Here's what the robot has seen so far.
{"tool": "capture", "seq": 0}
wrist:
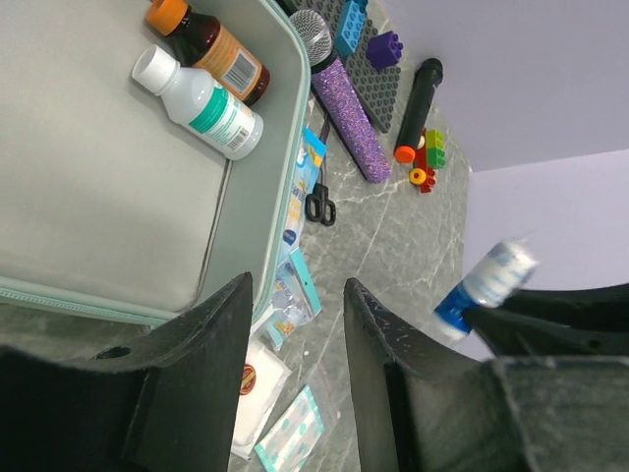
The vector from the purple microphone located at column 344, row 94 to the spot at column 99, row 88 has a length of 27.8 centimetres.
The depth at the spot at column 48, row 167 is 24.2 centimetres.
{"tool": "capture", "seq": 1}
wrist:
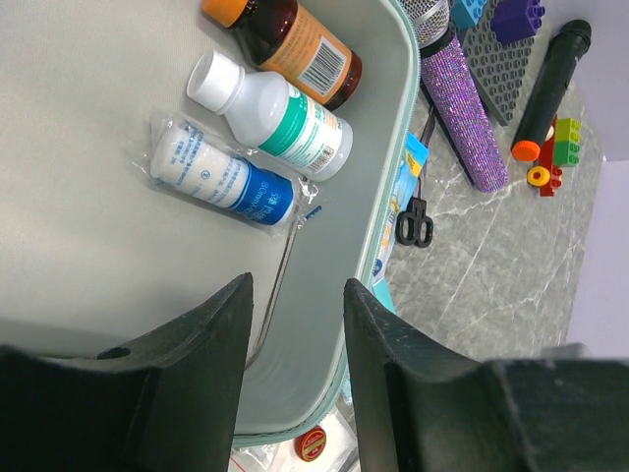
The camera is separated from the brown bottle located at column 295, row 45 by 22.0 centimetres.
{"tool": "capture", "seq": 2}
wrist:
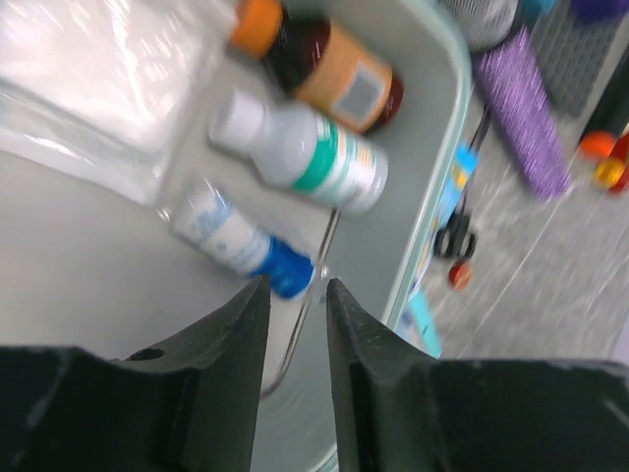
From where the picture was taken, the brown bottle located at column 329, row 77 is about 19.8 centimetres away.
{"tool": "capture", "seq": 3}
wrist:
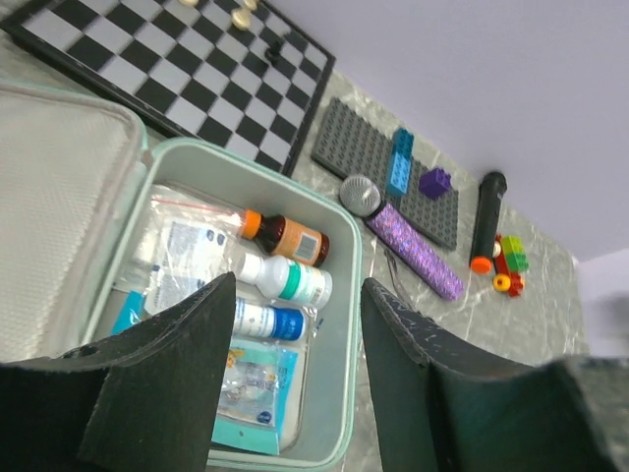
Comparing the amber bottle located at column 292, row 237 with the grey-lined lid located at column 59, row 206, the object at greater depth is the amber bottle.
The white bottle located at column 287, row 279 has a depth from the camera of 38.8 centimetres.
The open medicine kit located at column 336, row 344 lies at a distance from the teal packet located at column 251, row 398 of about 9.4 centimetres.
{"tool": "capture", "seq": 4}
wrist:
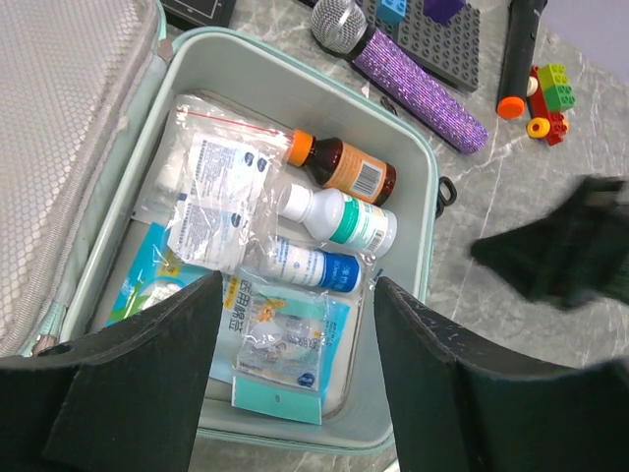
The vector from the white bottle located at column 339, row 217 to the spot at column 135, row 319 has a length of 22.9 centimetres.
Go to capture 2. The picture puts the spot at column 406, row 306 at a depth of 33.5 centimetres.
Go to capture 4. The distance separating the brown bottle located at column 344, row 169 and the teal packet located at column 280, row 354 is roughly 15.8 centimetres.
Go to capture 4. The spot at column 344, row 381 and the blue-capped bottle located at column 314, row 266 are 10.7 centimetres apart.
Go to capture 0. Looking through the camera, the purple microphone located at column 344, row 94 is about 46.2 centimetres away.
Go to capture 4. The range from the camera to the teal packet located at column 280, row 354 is 27.9 centimetres.
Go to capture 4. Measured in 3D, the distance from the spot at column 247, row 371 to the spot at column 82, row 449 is 20.6 centimetres.
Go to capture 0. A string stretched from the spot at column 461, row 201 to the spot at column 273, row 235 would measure 74.6 centimetres.
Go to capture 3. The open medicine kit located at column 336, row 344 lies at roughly 37.7 centimetres from the camera.
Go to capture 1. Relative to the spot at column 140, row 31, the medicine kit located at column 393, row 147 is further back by 3.6 centimetres.
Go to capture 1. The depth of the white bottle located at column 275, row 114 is 21.3 centimetres.
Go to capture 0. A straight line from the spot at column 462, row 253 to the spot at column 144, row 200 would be 78.6 centimetres long.
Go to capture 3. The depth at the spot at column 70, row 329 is 23.9 centimetres.
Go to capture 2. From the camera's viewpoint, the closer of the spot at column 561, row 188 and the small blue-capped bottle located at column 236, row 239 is the small blue-capped bottle located at column 236, row 239.
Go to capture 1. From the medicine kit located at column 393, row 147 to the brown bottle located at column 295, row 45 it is 8.2 centimetres.
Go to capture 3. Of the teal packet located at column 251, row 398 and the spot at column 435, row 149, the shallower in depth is the teal packet located at column 251, row 398.
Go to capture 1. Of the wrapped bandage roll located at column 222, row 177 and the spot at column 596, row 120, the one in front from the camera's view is the wrapped bandage roll located at column 222, row 177.
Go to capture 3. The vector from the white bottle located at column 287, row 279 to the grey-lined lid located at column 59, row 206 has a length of 20.4 centimetres.
